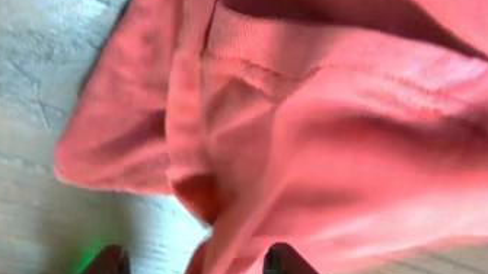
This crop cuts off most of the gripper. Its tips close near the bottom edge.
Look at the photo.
the red cloth near (373, 83) camera range: 5.8 inches
horizontal and vertical end effector correction for the red cloth near (373, 83): Right by 2.2 inches; up by 0.5 inches
